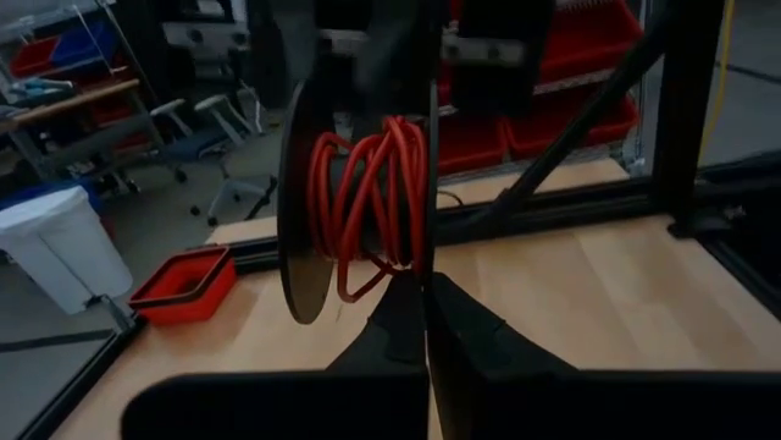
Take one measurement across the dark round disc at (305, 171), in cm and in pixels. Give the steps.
Actual size ≈ 7.1 cm
Edge pixels: (304, 323), (306, 81)
Size in the image = √((306 - 304)² + (323 - 81)²) = 242 px
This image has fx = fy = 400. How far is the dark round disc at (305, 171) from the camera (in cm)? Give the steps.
Distance from the camera = focal length · actual size / size in the image = 400 · 7.1 / 242 = 11.7 cm
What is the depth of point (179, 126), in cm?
298.1
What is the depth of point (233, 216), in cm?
284.7
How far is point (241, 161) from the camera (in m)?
3.78
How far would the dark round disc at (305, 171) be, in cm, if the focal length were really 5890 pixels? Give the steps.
Distance from the camera = focal length · actual size / size in the image = 5890 · 7.1 / 242 = 172.8 cm
